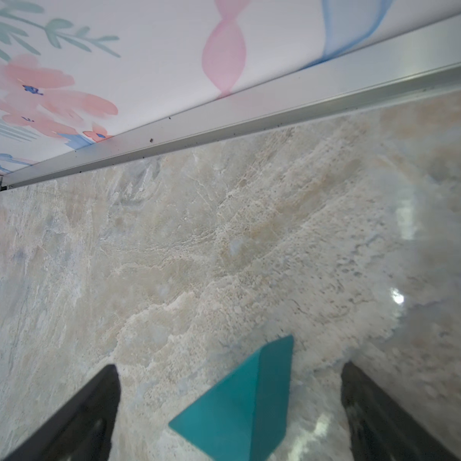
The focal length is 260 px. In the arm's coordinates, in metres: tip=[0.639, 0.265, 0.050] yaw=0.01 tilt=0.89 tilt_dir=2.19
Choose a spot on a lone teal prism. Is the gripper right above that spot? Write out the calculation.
Lone teal prism: at (240, 407)
Going straight down, the gripper lands at: (236, 377)
Offset right in the picture ≈ 0.003 m
Offset up in the picture ≈ -0.008 m
Picture right, in the arm's axes = (cos(yaw), sin(yaw)) = (cos(0.01), sin(0.01)) = (1.000, 0.010)
Picture up, in the arm's axes = (-sin(yaw), cos(yaw)) = (-0.010, 1.000)
Move = offset right × picture right + offset up × picture up = 0.003 × (1.000, 0.010) + (-0.008) × (-0.010, 1.000) = (0.003, -0.008) m
Goal = tip + move = (0.639, 0.265) + (0.003, -0.008) = (0.642, 0.257) m
Length of the move = √(0.003² + (-0.008)²) = 0.009 m
Lined up (within 0.02 m)? 0.009 < 0.02, so yes
